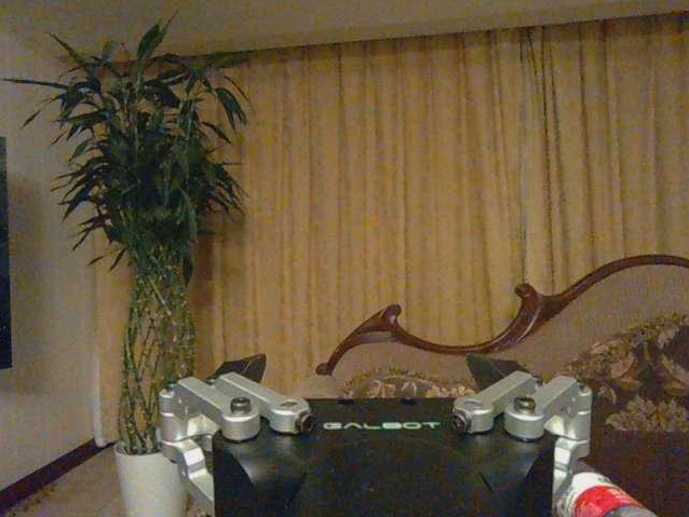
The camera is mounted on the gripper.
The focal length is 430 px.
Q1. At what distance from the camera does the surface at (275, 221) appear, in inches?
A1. approximately 96.5 in

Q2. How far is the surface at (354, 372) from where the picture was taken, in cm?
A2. approximately 176.9 cm

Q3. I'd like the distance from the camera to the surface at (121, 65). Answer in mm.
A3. approximately 2495 mm

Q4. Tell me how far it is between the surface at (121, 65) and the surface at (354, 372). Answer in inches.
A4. approximately 87.8 in

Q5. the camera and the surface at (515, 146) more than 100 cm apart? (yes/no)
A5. yes

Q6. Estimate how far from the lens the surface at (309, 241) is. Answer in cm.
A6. approximately 243.1 cm

